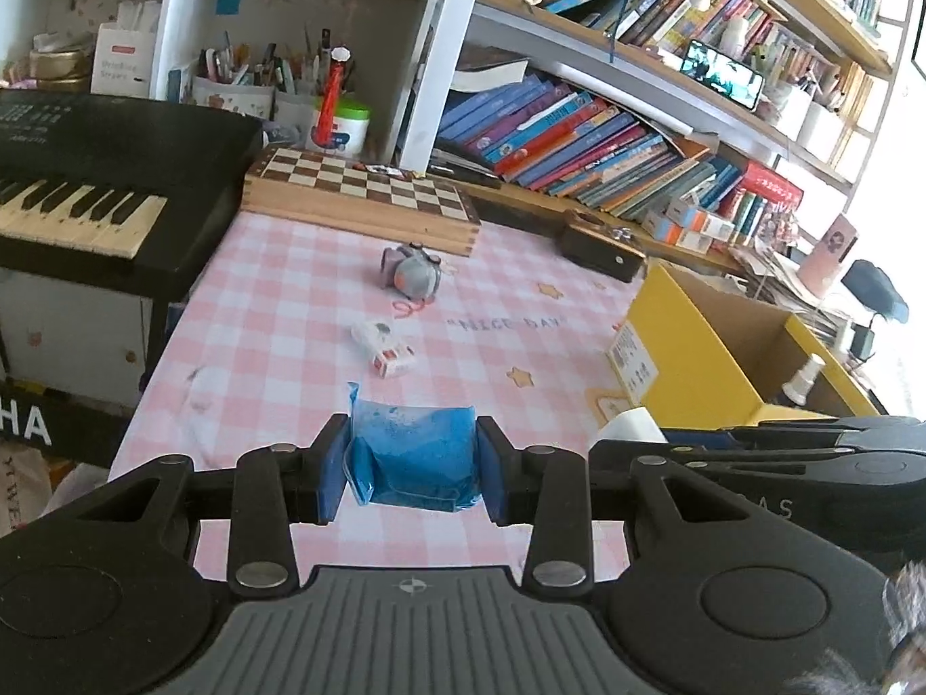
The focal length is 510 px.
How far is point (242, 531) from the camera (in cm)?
7.0
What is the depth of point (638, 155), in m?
0.809
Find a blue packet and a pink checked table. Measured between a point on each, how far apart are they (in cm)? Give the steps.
Blue packet: at (415, 455), depth ≈ 13.2 cm
Pink checked table: at (305, 344), depth ≈ 40.6 cm
Gap across the image ≈ 8.6 cm
Depth gap = 40.6 - 13.2 = 27.4 cm
Total distance = √(gap across the image² + depth gap²) = √(8.6² + 27.4²) = 28.7 cm
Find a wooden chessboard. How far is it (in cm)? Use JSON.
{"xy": [361, 199], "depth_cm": 57.9}
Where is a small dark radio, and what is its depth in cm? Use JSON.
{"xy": [600, 252], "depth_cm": 70.1}
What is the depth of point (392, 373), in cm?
40.0
